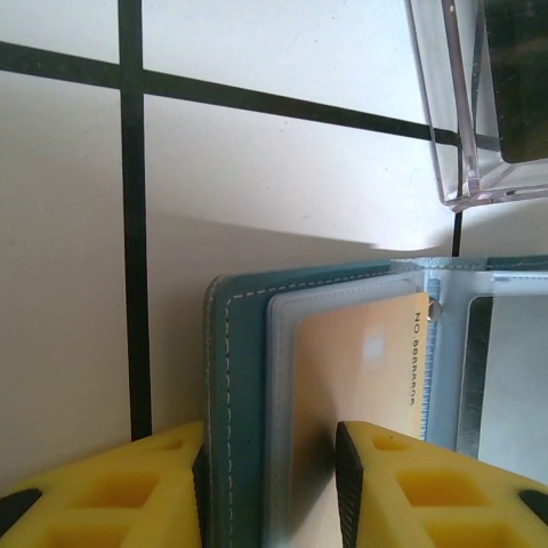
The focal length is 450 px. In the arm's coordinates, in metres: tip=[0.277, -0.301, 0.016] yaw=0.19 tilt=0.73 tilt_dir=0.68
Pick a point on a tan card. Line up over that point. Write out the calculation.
Tan card: at (349, 377)
Spot straight below the gripper: (279, 441)
Error right in the picture ~ 0.014 m
Error up in the picture ~ 0.013 m
Picture right, in the arm's axes = (cos(yaw), sin(yaw)) = (cos(0.19), sin(0.19)) = (0.982, 0.189)
Picture up, in the arm's axes = (-sin(yaw), cos(yaw)) = (-0.189, 0.982)
Move = error right * picture right + error up * picture up = 0.014 * (0.982, 0.189) + 0.013 * (-0.189, 0.982) = (0.011, 0.015) m
New position = tip + move = (0.277, -0.301) + (0.011, 0.015) = (0.288, -0.286) m
Distance to move = sqrt(0.011**2 + 0.015**2) = 0.019 m
Lined up before moving (within 0.02 m)? 0.019 < 0.02, so yes
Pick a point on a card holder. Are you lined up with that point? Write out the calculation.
Card holder: at (233, 377)
Spot straight below the gripper: (279, 441)
Error right in the picture ~ -0.015 m
Error up in the picture ~ 0.019 m
Picture right, in the arm's axes = (cos(yaw), sin(yaw)) = (cos(0.19), sin(0.19)) = (0.982, 0.189)
Picture up, in the arm's axes = (-sin(yaw), cos(yaw)) = (-0.189, 0.982)
Move = error right * picture right + error up * picture up = -0.015 * (0.982, 0.189) + 0.019 * (-0.189, 0.982) = (-0.018, 0.016) m
New position = tip + move = (0.277, -0.301) + (-0.018, 0.016) = (0.259, -0.285) m
Distance to move = sqrt((-0.018)**2 + 0.016**2) = 0.024 m
Lined up (within 0.02 m)? 0.024 >= 0.02, so no
